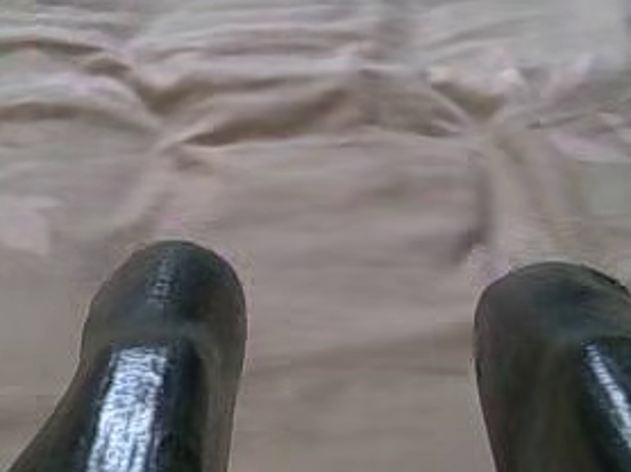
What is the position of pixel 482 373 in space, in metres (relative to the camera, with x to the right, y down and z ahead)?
(0.019, 0.016, 0.104)

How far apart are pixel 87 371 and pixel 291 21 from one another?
0.41 meters

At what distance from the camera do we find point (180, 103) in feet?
1.36

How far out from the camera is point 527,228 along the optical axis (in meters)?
0.37

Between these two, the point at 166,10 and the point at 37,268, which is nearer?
the point at 37,268

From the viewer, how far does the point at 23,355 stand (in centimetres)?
30.8

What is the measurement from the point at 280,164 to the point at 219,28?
108 mm

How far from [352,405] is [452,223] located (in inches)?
3.88

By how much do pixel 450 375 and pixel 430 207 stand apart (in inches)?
3.30

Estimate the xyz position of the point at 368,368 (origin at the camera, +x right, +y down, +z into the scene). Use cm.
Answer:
(1.7, 4.6, 31.3)

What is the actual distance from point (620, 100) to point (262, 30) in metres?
0.18

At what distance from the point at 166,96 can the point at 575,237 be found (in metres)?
0.19

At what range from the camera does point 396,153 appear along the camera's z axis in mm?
396

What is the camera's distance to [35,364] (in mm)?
306

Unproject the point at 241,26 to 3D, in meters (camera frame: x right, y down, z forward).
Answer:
(-0.038, -0.105, 0.462)

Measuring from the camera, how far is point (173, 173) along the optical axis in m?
0.38

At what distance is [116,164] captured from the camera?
38.2 centimetres

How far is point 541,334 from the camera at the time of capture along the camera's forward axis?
8.2 cm

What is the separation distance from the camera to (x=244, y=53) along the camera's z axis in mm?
446
